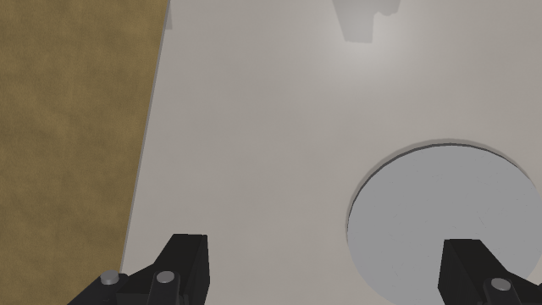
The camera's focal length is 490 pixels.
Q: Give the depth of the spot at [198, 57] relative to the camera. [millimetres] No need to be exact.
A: 248
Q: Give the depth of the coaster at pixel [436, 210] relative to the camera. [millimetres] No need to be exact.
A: 254
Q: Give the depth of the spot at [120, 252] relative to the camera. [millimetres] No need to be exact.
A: 1102
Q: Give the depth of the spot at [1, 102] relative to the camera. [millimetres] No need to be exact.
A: 1014
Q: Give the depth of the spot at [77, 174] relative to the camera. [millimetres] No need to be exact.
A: 1048
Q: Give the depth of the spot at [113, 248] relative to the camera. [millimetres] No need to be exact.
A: 1101
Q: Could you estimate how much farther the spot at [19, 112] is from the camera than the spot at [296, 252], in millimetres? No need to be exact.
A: 738
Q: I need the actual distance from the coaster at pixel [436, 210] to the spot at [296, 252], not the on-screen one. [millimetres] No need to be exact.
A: 80
